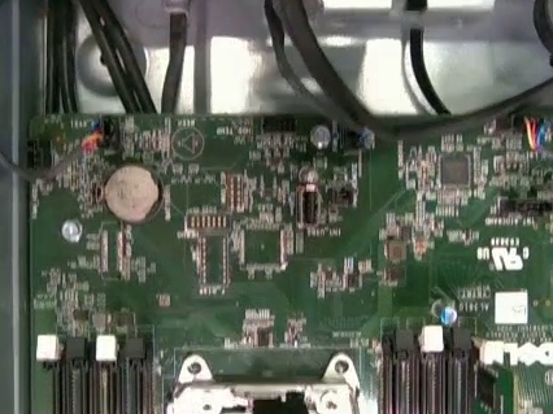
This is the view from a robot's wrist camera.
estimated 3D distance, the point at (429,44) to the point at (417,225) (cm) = 7.5
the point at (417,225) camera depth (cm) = 20.0
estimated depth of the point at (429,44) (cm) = 21.4
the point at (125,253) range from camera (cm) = 19.3
